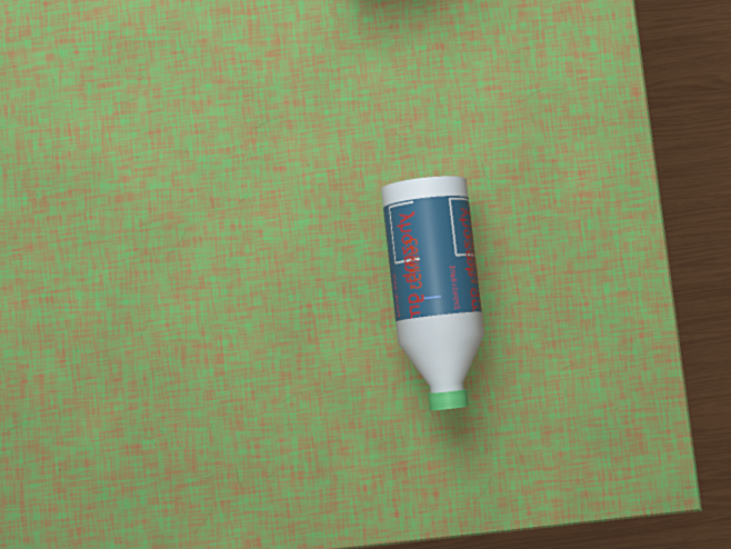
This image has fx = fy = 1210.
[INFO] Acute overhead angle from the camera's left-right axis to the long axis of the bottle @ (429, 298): 84 deg
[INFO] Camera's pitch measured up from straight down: 5 deg
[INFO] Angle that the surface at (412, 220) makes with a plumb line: 69 deg
